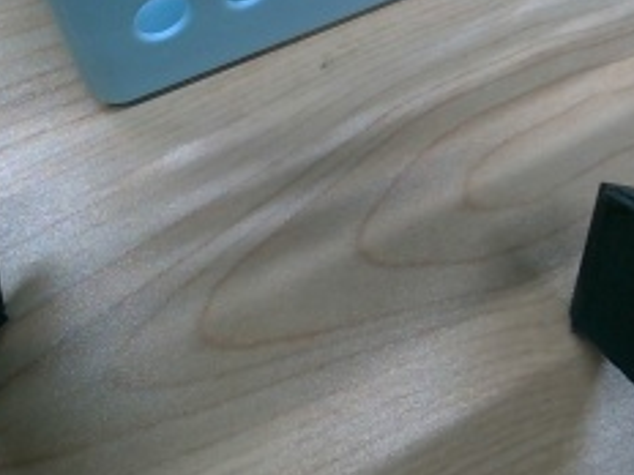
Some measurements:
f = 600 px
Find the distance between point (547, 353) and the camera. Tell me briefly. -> About 11.6 centimeters from the camera.
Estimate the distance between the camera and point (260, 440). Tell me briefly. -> Estimated at 10.3 centimeters.
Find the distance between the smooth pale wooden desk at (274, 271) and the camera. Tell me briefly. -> Roughly 11.3 centimeters.
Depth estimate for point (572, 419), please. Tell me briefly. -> 11.2 centimeters from the camera.
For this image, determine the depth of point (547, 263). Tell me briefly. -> Around 12.2 centimeters.
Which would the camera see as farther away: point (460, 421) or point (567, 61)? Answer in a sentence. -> My answer is point (567, 61).
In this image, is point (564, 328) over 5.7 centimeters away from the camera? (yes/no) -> yes
